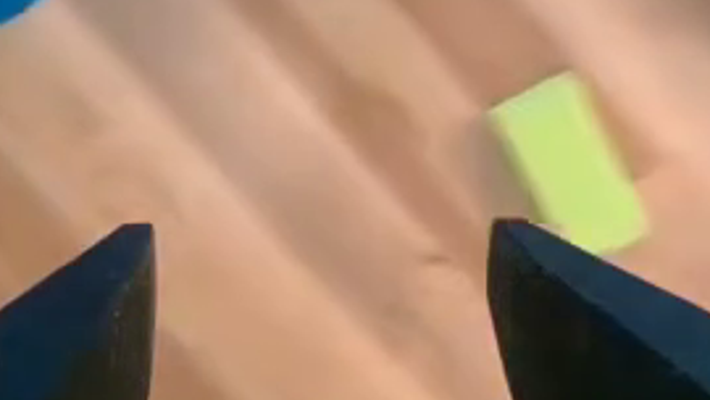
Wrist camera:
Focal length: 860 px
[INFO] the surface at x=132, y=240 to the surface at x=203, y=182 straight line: 22 centimeters
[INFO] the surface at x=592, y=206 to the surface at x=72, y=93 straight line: 19 centimeters
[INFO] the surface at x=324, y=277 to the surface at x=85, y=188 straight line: 10 centimeters
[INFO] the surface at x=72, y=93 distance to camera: 30 centimeters
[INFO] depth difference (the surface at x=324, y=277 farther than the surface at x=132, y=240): 23 centimeters
